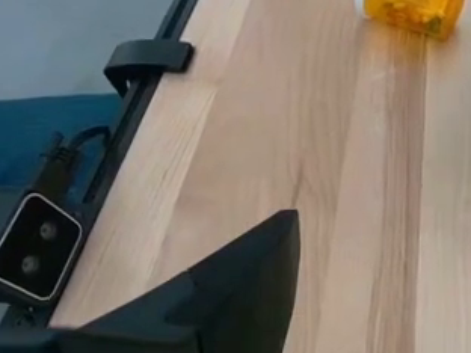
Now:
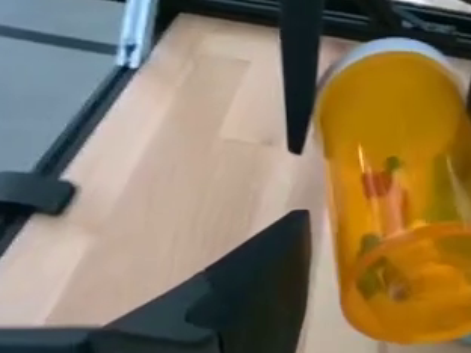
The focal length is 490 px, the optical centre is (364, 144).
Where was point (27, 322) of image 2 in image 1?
[179, 158]
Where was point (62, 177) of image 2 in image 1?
[181, 39]
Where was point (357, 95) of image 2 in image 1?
out of view
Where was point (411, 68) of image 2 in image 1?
out of view
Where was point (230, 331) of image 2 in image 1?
on the gripper
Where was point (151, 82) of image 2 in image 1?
out of view
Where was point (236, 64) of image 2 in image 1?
out of view
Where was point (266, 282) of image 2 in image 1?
on the gripper
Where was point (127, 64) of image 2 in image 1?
out of view
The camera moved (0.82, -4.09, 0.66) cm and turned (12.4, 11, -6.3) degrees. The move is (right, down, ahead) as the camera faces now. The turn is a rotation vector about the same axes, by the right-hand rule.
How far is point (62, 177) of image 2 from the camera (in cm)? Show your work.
Same point in image 1: (181, 39)
Lens distortion: small
With the camera's turn undone = (181, 39) rotated by (-12.4, -11, 6.3) degrees = (79, 116)
Parallax in y = 116 − 177 = -61 px
Pixels from centre = 116 − 144 = -28 px
Depth = (focal length × move down − pixels from centre × move ahead) / parallax = (490 × (-4.09) − (-28) × 0.66) / (-61) = (-2004.1 − (-18.48)) / (-61) = -1985.62 / (-61) = 32.6 cm
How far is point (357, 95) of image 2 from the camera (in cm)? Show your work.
Same point in image 1: out of view, so can't triangulate
Estimated depth ≈ 12.2 cm
